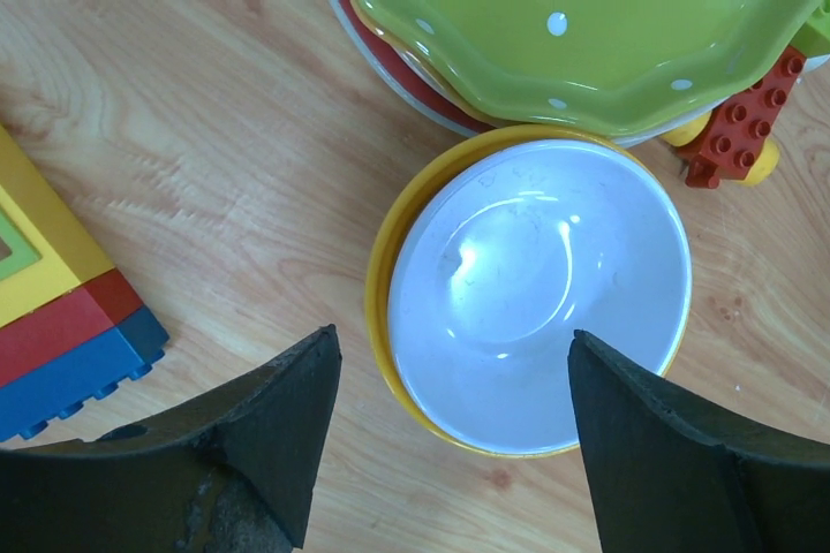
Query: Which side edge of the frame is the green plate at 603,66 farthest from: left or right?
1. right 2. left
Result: 2
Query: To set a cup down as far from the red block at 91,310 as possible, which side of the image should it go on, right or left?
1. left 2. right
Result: 2
